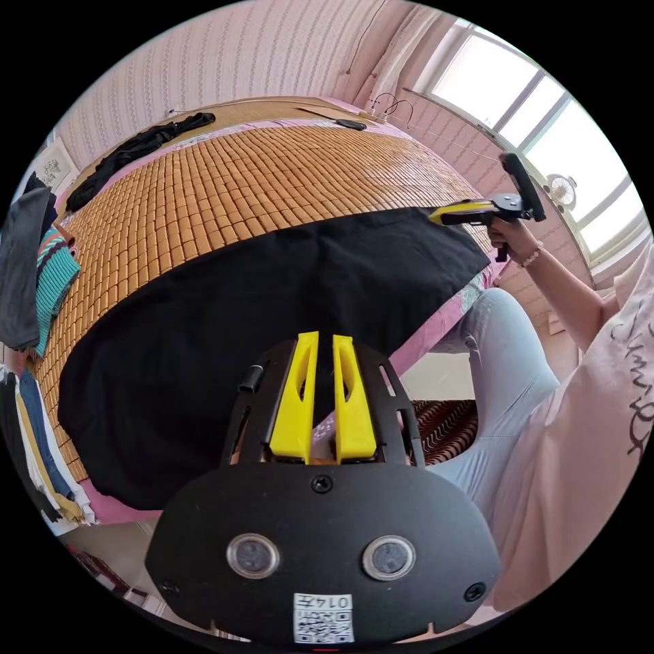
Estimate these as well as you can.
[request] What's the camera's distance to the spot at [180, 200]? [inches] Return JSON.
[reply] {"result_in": 12}
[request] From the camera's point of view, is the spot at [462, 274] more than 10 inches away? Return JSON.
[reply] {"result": true}
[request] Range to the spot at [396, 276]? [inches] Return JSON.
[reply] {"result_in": 14}
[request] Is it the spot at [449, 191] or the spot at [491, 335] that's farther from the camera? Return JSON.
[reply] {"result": "spot at [449, 191]"}
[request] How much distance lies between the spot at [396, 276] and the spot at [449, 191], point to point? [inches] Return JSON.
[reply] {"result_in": 30}
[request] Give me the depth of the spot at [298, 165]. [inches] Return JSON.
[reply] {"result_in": 17}
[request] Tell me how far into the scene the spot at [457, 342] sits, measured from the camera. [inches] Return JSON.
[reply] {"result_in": 22}
